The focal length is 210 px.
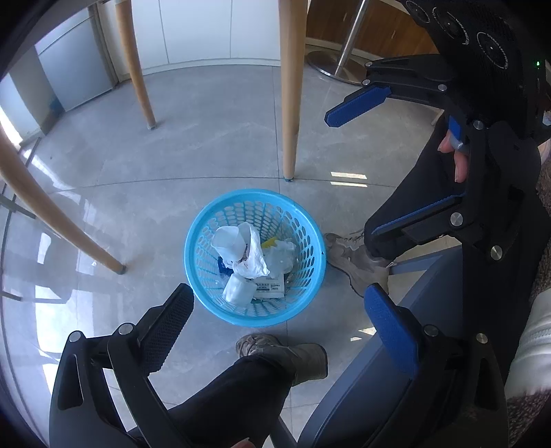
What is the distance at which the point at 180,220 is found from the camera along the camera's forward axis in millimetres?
628

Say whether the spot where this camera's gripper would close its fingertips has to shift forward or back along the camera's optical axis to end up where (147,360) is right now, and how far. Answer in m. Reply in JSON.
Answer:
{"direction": "back", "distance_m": 0.075}

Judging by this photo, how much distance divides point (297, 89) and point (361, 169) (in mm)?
510

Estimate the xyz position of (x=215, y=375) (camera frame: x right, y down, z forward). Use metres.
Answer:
(-0.182, 0.429, 0.492)

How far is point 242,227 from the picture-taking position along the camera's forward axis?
44.7 centimetres

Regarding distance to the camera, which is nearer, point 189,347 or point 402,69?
point 402,69

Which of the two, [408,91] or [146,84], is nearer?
[408,91]

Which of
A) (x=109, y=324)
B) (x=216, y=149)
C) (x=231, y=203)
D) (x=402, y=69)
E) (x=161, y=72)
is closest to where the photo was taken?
(x=402, y=69)

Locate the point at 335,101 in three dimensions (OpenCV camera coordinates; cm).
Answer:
(29.1, -63.6, 90.6)

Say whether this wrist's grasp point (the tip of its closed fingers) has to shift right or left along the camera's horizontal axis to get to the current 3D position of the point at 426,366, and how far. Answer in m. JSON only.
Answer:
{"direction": "right", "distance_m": 0.048}

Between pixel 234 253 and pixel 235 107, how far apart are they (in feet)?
2.255

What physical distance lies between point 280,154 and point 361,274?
506 millimetres

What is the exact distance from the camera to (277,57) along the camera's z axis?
2.994 ft

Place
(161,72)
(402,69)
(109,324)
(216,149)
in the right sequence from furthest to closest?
(161,72)
(216,149)
(109,324)
(402,69)

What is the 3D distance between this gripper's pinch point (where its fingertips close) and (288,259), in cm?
33.9

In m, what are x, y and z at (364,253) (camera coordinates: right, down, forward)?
(0.199, 0.058, 0.458)

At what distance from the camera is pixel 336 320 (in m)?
0.586

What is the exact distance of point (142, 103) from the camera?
57.1 cm

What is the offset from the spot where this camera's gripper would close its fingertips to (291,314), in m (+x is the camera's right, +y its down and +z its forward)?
(0.023, 0.110, 0.205)

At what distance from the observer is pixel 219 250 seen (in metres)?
0.432

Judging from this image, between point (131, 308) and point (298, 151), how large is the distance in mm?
802

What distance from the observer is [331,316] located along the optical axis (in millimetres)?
588

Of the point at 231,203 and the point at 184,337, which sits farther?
the point at 184,337

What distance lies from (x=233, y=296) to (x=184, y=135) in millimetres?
661

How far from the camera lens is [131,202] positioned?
2.041ft

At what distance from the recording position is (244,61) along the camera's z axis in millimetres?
921

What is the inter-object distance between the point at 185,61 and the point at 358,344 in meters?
1.553
